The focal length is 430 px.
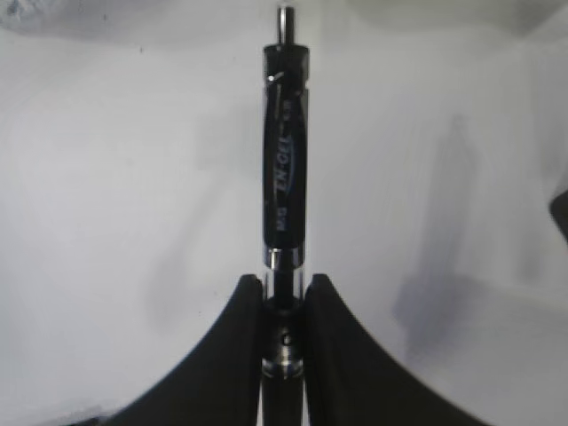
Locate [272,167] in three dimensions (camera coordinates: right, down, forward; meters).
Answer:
(-0.003, -0.007, 0.099)

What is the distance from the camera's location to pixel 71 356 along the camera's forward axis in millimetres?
207

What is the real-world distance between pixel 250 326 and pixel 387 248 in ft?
0.397

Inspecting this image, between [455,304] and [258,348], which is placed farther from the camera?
[455,304]

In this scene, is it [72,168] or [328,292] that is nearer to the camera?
[328,292]

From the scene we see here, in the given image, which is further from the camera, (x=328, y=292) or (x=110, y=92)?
(x=110, y=92)

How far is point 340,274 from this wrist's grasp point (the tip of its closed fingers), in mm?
83

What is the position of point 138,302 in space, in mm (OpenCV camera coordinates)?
(-69, 50, 206)

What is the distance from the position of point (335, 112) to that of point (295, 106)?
0.347 ft

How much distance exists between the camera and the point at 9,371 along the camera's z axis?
210 millimetres

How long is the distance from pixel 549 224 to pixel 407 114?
0.079 metres

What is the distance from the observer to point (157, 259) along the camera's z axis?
205 millimetres

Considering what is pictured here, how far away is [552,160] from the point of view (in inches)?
7.59

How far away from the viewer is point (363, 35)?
7.82 inches

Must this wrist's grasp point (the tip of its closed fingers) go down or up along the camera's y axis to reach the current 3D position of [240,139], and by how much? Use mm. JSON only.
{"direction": "up", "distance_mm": 52}

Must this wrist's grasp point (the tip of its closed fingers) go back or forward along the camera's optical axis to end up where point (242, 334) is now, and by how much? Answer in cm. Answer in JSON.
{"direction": "back", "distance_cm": 3.5}

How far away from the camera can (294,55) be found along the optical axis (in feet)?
0.319

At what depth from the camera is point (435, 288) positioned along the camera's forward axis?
0.197 m

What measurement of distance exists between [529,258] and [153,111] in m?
0.183

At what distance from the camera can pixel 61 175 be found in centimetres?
20.8

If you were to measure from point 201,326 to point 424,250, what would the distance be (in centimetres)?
10.8

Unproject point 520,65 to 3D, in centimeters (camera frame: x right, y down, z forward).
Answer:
(10.4, -5.8, 19.4)

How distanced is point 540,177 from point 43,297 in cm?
23.5

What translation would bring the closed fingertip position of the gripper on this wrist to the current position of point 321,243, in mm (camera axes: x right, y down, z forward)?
(18, -4, 79)

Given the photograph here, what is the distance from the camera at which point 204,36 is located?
0.203 metres
